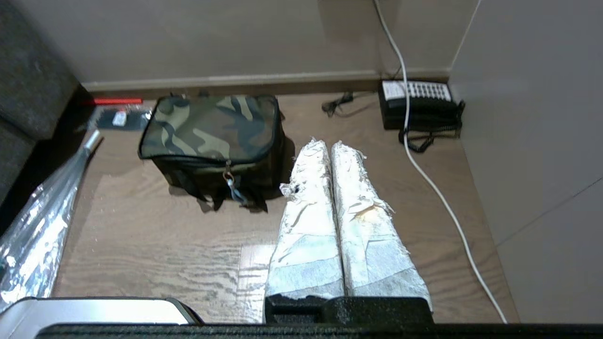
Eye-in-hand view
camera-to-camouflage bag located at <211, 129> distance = 703 mm.
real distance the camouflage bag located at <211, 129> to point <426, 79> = 651 mm.
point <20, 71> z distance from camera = 730 mm.
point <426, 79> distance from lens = 919 mm.
